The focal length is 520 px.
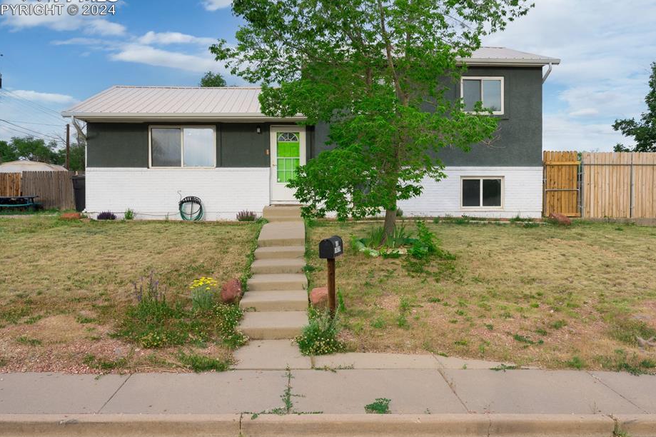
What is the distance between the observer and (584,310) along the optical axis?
760 cm

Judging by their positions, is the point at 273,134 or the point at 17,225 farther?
the point at 273,134

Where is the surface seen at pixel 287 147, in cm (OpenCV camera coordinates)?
(-123, -215, 1589)

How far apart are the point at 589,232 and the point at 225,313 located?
33.1 feet

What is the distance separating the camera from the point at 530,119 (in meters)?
15.8

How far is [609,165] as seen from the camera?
1623cm

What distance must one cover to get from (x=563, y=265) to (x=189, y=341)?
695 cm

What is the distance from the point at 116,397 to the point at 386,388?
2568mm

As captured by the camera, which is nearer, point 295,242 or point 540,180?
point 295,242

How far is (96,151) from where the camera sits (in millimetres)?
15762

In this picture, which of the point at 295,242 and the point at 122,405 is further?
the point at 295,242

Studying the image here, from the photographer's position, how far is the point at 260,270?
355 inches

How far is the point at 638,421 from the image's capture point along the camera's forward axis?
14.8ft

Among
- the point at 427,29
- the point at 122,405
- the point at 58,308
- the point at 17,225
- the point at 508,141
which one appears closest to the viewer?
the point at 122,405

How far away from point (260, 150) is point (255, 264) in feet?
23.8

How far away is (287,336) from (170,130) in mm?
10993

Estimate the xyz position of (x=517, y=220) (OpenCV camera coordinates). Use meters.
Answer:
(5.60, 0.05, 15.34)

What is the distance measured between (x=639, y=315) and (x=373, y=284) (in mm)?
3862

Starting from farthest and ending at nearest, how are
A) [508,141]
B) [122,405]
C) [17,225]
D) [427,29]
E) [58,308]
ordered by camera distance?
[508,141]
[17,225]
[427,29]
[58,308]
[122,405]

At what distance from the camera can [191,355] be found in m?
6.00

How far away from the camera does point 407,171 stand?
30.4 ft

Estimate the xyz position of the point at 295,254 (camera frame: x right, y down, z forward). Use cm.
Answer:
(-61, 68, 981)

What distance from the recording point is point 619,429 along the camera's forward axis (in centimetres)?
444
